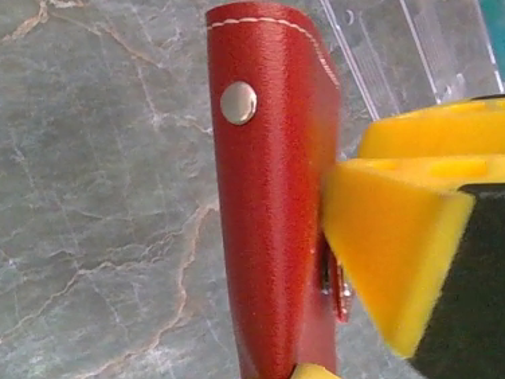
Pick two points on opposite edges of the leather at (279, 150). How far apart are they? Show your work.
Real span ≈ 5.9 cm
Endpoints: (267, 2), (297, 363)
Span in pixels = √((297 - 267)² + (363 - 2)²) = 362 px
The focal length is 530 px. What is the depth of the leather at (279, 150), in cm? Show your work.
Depth = focal length · real span / span in pixels = 530 · 5.9 / 362 = 8.6 cm
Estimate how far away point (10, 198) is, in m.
0.17
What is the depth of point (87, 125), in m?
0.18
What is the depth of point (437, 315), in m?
0.09
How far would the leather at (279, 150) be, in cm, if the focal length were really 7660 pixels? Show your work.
Depth = focal length · real span / span in pixels = 7660 · 5.9 / 362 = 124.8 cm
